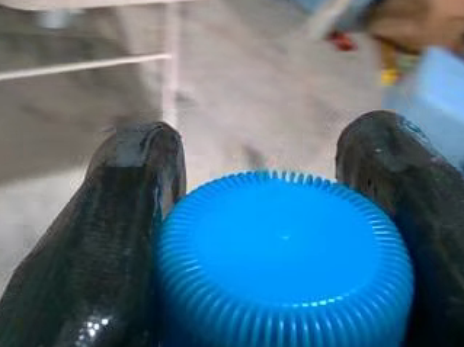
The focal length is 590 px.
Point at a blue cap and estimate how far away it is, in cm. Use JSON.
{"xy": [285, 272], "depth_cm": 6.4}
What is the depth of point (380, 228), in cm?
6.9
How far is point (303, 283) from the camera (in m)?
0.062
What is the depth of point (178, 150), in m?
0.088
